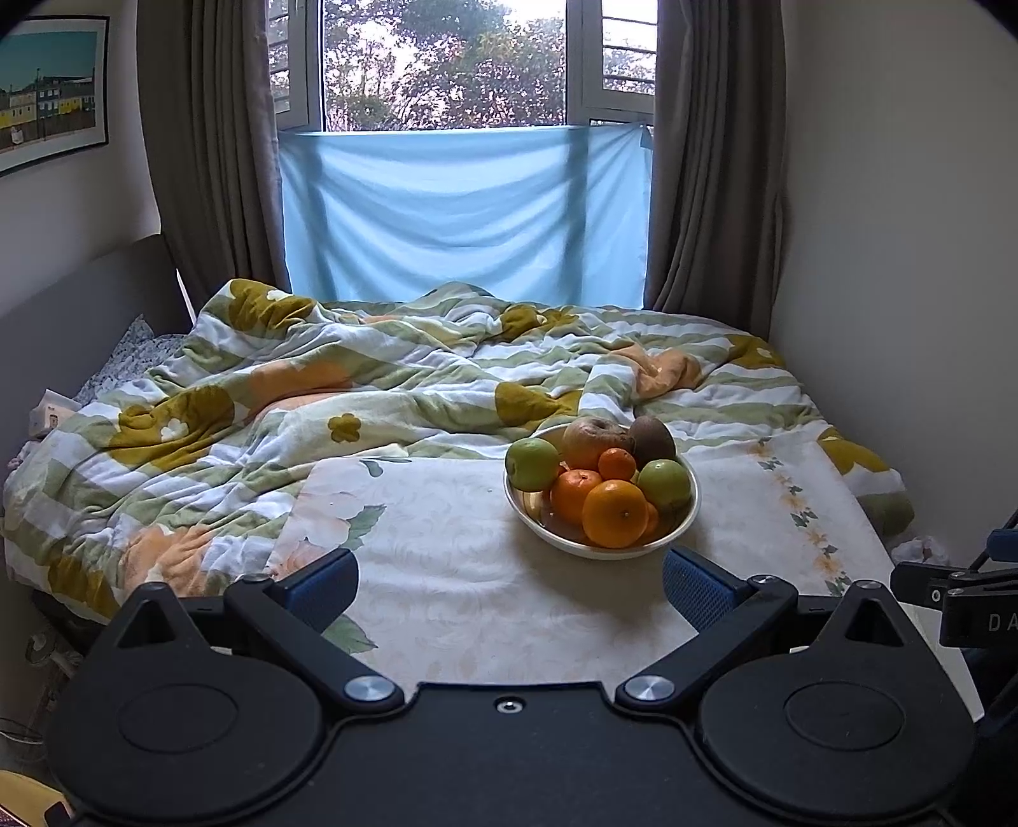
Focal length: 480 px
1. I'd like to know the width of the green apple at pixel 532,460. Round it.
About 2 inches
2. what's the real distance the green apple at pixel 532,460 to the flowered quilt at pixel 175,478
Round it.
About 30 inches
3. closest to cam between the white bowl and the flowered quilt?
The white bowl
